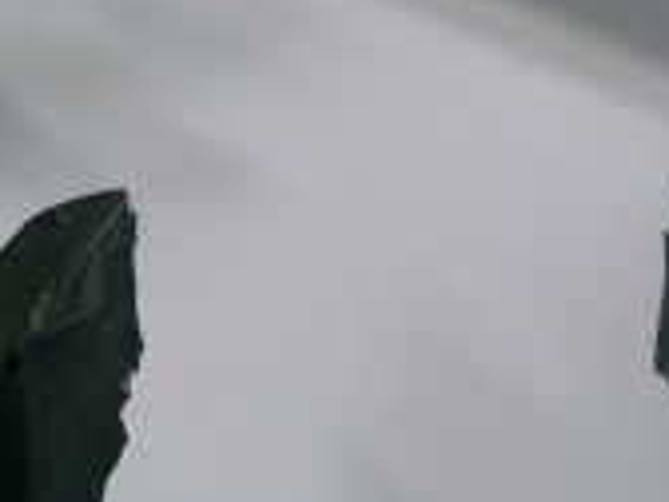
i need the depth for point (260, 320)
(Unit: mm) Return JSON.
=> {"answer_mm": 237}
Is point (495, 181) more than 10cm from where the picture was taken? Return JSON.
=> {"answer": true}
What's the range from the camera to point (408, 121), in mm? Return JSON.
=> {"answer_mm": 276}
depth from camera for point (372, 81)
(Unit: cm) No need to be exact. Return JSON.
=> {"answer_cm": 29}
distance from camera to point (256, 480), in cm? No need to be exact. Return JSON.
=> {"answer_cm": 21}
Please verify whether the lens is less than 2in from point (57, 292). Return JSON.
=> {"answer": false}
